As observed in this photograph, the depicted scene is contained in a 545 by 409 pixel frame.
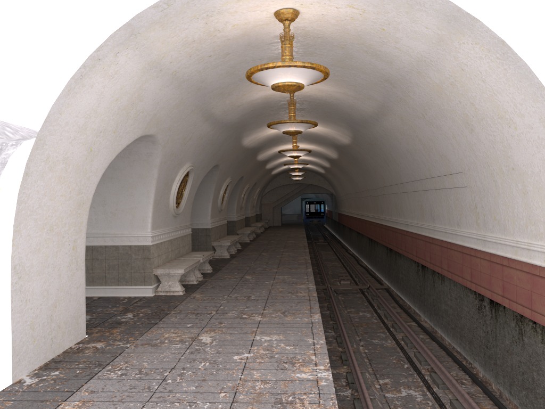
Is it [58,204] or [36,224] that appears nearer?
[36,224]

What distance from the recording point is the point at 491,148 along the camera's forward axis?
6073 mm

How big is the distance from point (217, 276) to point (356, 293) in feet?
17.7

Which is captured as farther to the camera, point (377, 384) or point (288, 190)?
point (288, 190)

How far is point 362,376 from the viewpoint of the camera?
23.8 feet

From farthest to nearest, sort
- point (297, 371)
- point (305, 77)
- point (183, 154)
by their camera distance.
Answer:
point (183, 154)
point (305, 77)
point (297, 371)

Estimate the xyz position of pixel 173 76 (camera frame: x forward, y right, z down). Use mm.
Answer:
(6423, -1351, -1735)

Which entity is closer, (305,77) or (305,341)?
(305,77)

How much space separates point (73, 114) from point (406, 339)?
23.6 feet

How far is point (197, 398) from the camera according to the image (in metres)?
4.22

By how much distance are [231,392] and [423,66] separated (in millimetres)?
4534

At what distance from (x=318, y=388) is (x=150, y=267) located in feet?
17.6

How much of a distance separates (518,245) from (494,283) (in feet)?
3.41

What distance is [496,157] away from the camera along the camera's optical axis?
238 inches

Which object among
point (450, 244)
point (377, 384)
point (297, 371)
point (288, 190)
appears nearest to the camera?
point (297, 371)

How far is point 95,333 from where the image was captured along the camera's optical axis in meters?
6.44

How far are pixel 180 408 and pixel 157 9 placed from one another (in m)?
3.75

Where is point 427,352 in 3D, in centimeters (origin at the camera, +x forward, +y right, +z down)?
(796, 261, 249)

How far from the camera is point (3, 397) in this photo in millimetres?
4321

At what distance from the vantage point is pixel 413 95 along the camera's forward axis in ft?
23.6

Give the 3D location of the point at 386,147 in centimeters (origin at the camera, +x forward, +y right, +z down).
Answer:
(1129, 272, -136)

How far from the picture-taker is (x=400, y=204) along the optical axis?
12652 mm

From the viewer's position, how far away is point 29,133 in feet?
38.3
